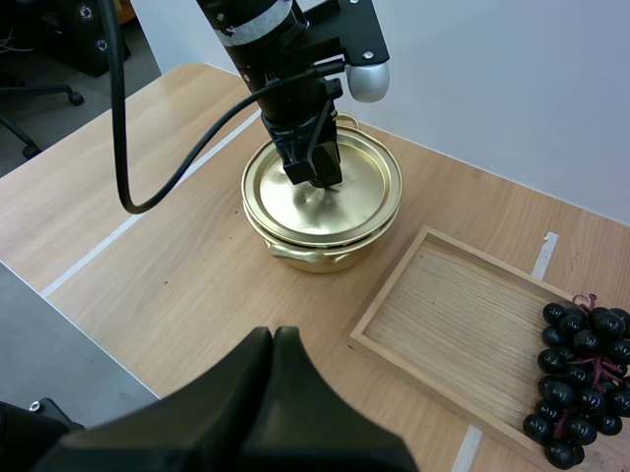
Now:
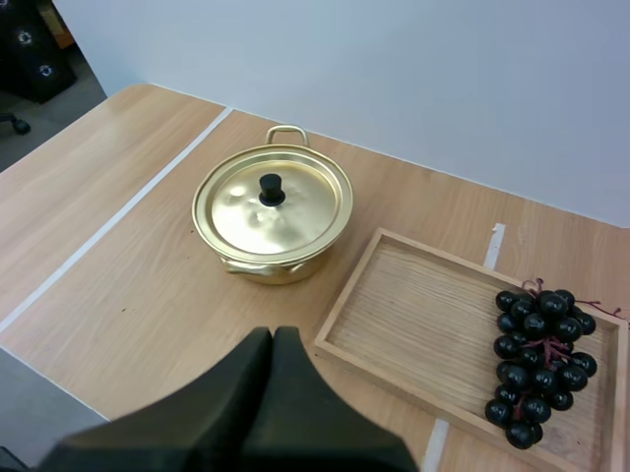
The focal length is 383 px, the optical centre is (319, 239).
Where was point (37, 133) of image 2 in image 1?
[90, 105]
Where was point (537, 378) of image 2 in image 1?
[584, 397]
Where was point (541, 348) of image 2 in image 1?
[590, 367]
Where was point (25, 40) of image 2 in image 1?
[85, 15]
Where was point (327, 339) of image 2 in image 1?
[364, 333]
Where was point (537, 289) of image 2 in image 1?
[590, 305]
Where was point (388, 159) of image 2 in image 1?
[438, 156]
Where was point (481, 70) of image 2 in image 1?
[553, 69]
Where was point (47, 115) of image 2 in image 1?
[100, 89]
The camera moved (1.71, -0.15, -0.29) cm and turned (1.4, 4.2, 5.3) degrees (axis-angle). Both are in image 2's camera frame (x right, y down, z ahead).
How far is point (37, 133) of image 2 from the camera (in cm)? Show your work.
Same point in image 1: (90, 105)
Lens distortion: small
With the camera's turn undone = (90, 105) rotated by (-1.4, -4.2, -5.3) degrees = (40, 133)
Parallax in x = 40 - 37 = 3 px, too small to triangulate
Depth by eye: about 171.3 cm
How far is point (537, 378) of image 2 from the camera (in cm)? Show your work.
Same point in image 1: (584, 397)
Lens distortion: small
With the camera's turn undone = (584, 397) rotated by (-1.4, -4.2, -5.3) degrees = (560, 377)
Parallax in x = 560 - 537 = 23 px
Pixels from centre = 560 - 319 = 241 px
Depth = (focal length * move right - pixels from centre * move ahead) / parallax = (383 * 1.71 - 241 * (-0.29)) / 23 = (654.93 - (-69.89)) / 23 = 724.82 / 23 = 31.5 cm
